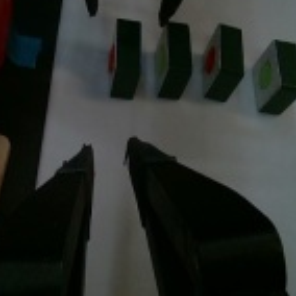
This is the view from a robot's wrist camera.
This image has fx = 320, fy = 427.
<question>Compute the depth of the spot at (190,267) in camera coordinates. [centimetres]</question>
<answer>8.1 centimetres.</answer>
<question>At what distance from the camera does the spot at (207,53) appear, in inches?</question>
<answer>11.3 inches.</answer>
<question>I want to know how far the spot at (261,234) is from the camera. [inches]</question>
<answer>3.1 inches.</answer>
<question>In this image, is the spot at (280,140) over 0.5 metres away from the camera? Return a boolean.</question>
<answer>False</answer>
